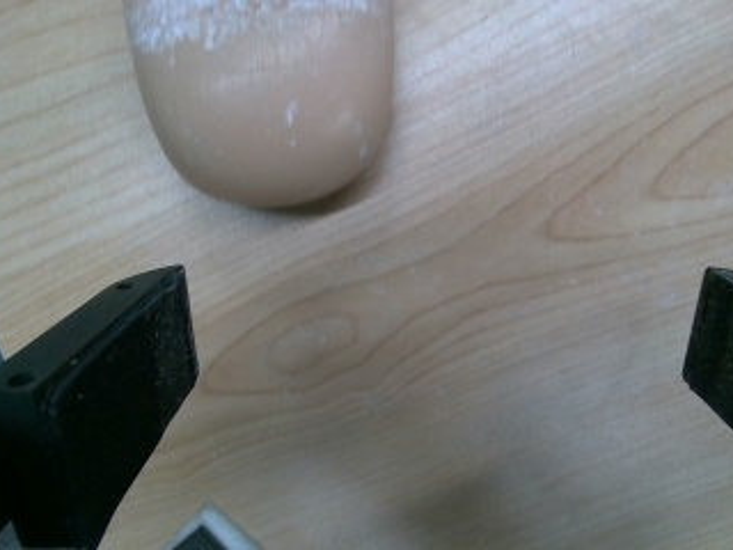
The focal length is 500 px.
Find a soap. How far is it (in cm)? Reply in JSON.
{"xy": [264, 74], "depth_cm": 9.8}
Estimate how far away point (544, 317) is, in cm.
13.0
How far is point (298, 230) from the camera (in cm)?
12.8
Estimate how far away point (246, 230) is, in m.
0.128
